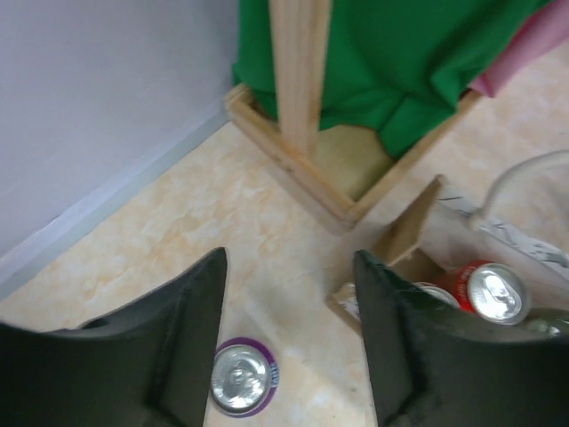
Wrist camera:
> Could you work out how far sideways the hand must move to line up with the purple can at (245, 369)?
left by 37 mm
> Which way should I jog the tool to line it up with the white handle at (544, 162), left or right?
right
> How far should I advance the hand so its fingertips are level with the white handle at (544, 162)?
87 mm
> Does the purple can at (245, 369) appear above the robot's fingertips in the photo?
no
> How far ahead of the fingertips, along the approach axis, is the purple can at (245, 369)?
5 mm
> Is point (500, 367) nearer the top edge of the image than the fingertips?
no
